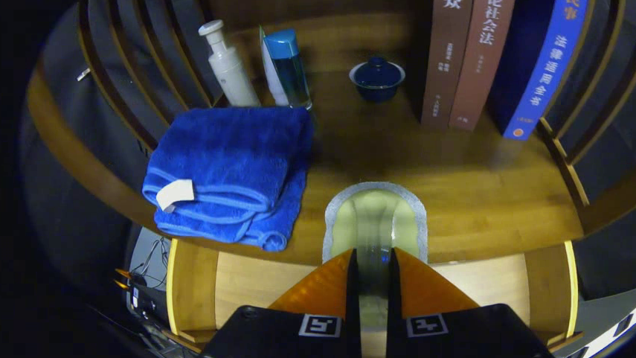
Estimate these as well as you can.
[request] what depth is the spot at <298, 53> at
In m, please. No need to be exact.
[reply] 0.26 metres, roughly.
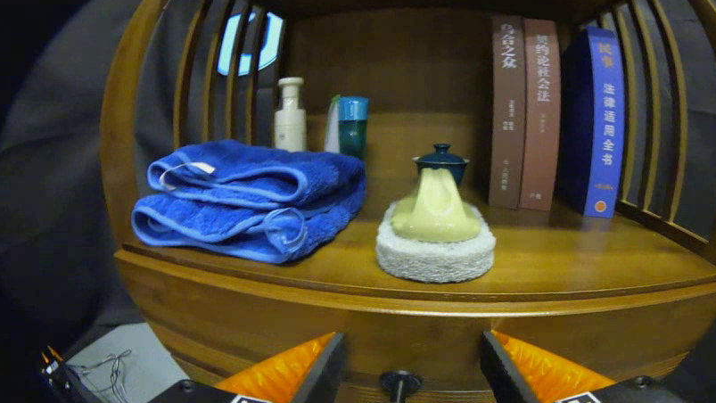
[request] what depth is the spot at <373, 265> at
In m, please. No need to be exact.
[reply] 0.17 metres, roughly.
